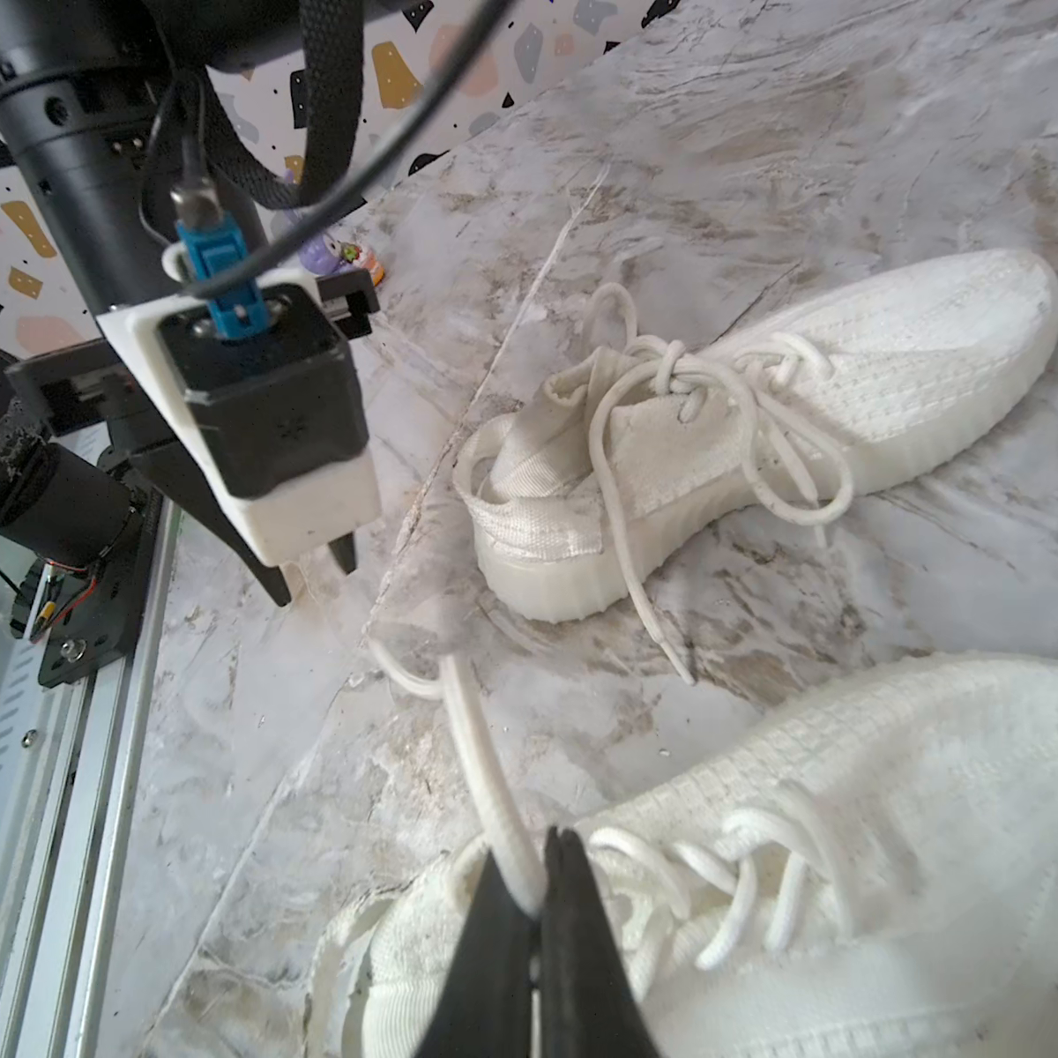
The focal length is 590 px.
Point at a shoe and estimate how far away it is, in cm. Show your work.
Pixel: (871, 380)
Opposite edges: (505, 603), (901, 268)
Size in the image = √((901 − 505)² + (603 − 268)²) = 519 px
Actual size ≈ 20.5 cm
Depth = focal length × actual size ÷ size in the image = 590 × 20.5 ÷ 519 = 23.3 cm
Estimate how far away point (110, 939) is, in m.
0.27
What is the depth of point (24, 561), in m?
0.46
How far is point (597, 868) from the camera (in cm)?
14.7
